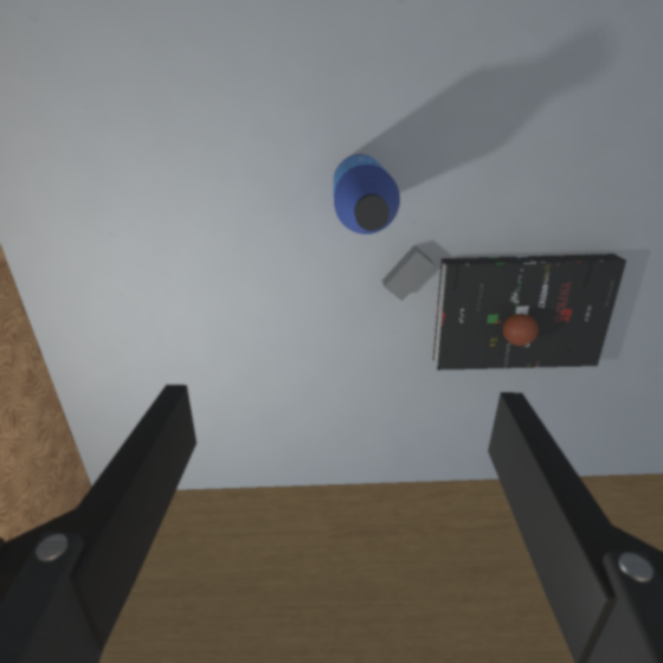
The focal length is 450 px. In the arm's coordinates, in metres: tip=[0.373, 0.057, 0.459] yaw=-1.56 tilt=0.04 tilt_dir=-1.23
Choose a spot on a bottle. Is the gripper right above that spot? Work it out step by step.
Bottle: pixel (360, 187)
Spot straight below the gripper: (332, 180)
Offset right in the image ≈ 0.025 m
Offset up in the image ≈ 0.015 m
Image right, in the arm's axes = (cos(yaw), sin(yaw)) = (cos(-1.56), sin(-1.56)) = (0.011, -1.000)
Image up, in the arm's axes = (-sin(yaw), cos(yaw)) = (1.000, 0.011)
Move = offset right * image right + offset up * image up = 0.025 * (0.011, -1.000) + 0.015 * (1.000, 0.011) = (0.015, -0.025) m
New position = tip + move = (0.373, 0.057) + (0.015, -0.025) = (0.388, 0.032) m
Distance to move = sqrt(0.015^2 + (-0.025)^2) = 0.029 m
Lined up (within 0.02 m)? 0.029 >= 0.02, so no
